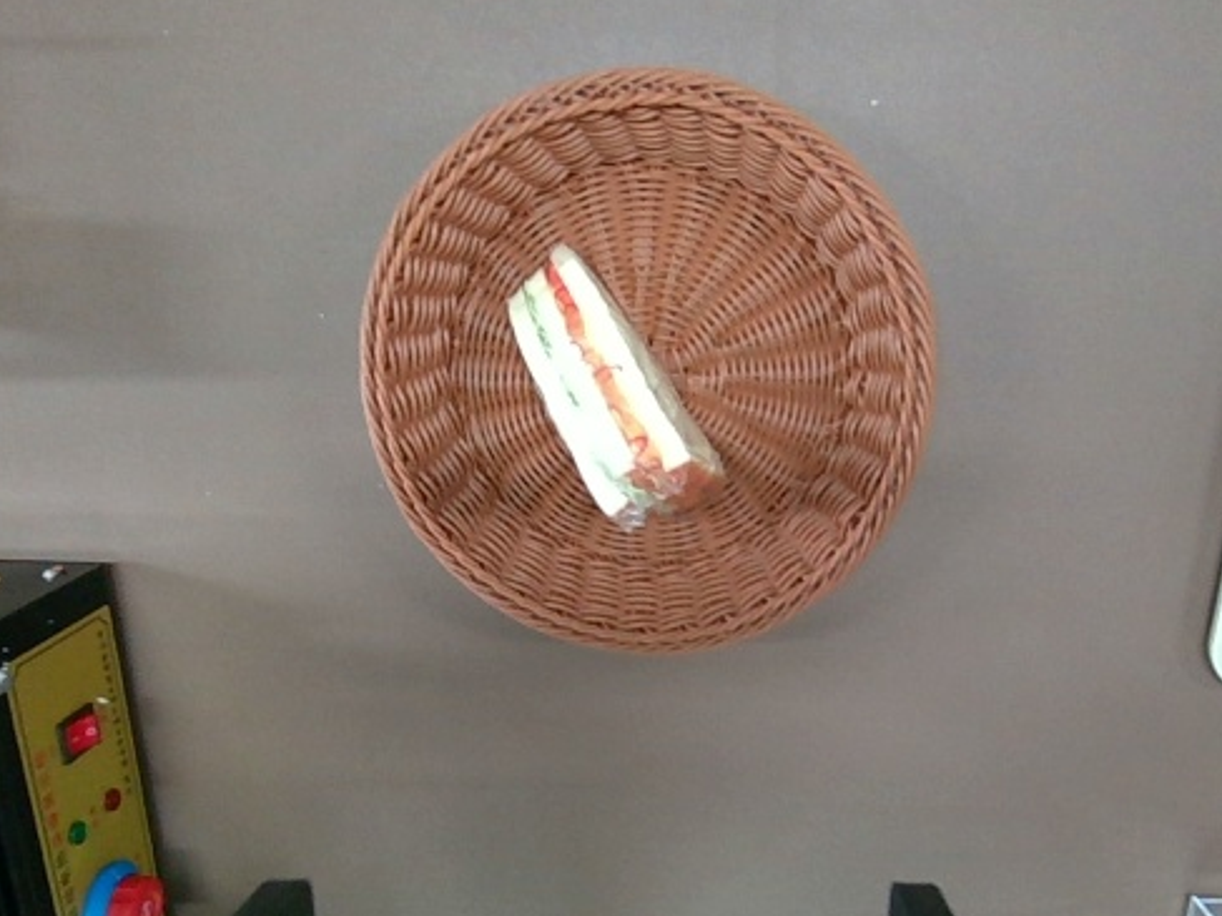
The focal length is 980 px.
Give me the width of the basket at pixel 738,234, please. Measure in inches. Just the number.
11.3
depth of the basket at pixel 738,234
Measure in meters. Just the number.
0.514
